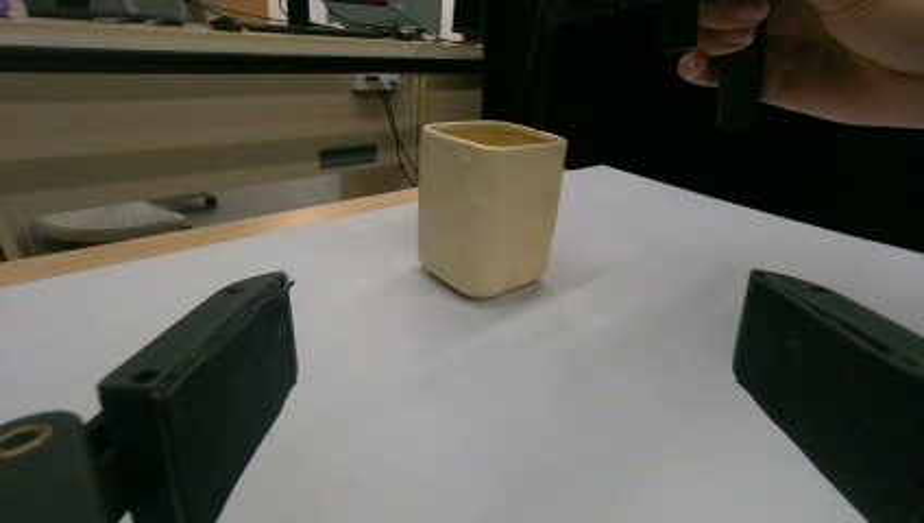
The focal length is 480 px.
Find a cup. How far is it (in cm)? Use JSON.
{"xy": [491, 208], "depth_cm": 29.6}
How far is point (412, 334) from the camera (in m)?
0.29
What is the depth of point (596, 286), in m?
0.37
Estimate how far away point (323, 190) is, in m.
1.97
